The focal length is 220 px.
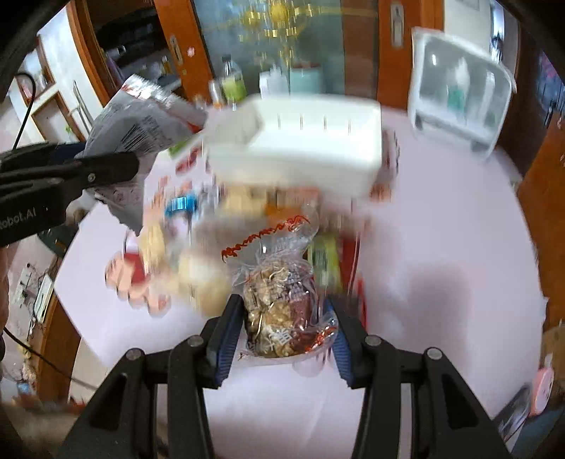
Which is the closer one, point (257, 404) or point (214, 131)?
point (257, 404)

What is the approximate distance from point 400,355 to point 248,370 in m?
0.221

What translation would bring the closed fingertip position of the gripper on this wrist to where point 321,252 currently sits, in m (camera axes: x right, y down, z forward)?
(0.050, -0.023, 0.157)

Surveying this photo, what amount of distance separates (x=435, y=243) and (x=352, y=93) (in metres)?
0.587

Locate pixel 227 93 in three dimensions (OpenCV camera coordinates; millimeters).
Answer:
(-191, -511, 592)

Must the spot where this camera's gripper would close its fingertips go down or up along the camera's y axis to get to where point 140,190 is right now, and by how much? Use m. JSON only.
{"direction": "up", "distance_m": 0.071}

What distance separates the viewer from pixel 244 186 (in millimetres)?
355

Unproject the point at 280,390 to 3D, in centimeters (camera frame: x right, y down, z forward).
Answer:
(-0.3, 17.6, 21.5)

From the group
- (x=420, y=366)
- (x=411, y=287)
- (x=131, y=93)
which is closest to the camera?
(x=420, y=366)

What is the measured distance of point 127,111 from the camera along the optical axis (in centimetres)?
8.8

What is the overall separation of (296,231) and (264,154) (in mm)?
225

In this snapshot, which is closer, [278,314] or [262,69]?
[278,314]

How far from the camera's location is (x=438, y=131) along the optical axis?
1.254 ft

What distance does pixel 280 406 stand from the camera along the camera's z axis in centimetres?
20.3

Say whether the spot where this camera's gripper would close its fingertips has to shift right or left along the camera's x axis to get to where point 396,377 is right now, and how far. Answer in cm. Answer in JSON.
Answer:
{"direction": "right", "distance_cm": 3.4}

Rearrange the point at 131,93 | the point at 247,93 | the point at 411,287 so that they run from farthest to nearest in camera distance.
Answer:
the point at 247,93
the point at 411,287
the point at 131,93

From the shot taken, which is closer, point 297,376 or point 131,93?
point 131,93

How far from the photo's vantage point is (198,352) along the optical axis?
0.067 metres

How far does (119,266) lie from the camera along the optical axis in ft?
1.133

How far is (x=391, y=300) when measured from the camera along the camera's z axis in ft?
0.837

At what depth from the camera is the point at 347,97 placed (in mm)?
599

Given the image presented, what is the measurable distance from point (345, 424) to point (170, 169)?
62.9 cm

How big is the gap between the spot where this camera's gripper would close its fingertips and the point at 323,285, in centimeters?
14.3

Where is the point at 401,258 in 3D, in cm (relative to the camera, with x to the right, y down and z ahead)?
(17.3, 2.3, 28.3)

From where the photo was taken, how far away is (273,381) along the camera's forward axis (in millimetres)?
223

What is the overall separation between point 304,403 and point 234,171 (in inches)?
14.58
